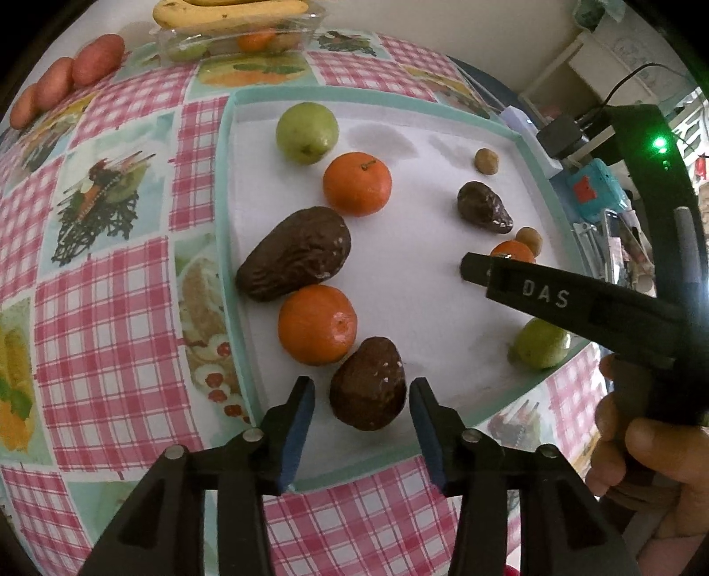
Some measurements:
Prompt: Scrolling through this picture from its upper end, which of the small dark avocado seen at (368, 383) or the green fruit seen at (307, 133) do you come across first?
Response: The green fruit

Prompt: Sweeping your gaze up the frame from its lower edge, which would you notice first, the larger wrinkled avocado seen at (295, 255) or the small dark avocado seen at (368, 383)?
Response: The small dark avocado

